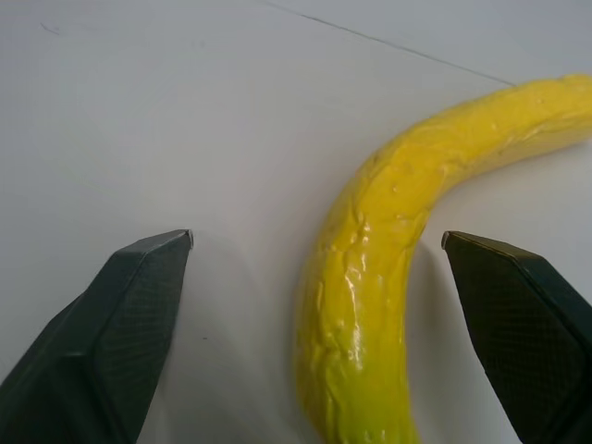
Which object has the greater depth, point column 513, row 397 or point column 203, row 242? Answer in a sentence. Answer: That's point column 203, row 242.
Which object has the greater depth, point column 328, row 289 or point column 289, row 267? Answer in a sentence. Answer: That's point column 289, row 267.
Which object has the greater depth, point column 541, row 349 or point column 178, row 405? Answer in a sentence. Answer: That's point column 178, row 405.
How far does the banana at column 388, row 277 lie from the point of view of this shot? Tell me briefly. Answer: Roughly 77 mm.
So how far away from us is point column 335, row 386 in this picture? Tell me briefly. Answer: About 67 mm from the camera.
Estimate how far the banana at column 388, row 277 lies from point column 541, row 349 in the physical scene. Tell me briefly. Answer: Straight line: 29 mm.
Roughly how far is point column 328, row 289 from point column 178, row 405 in the actual scene? Tell me briefly. Answer: Roughly 46 mm in a straight line.
how far apart point column 289, row 267 and point column 335, row 386
Tell me briefly. Answer: Around 40 mm.
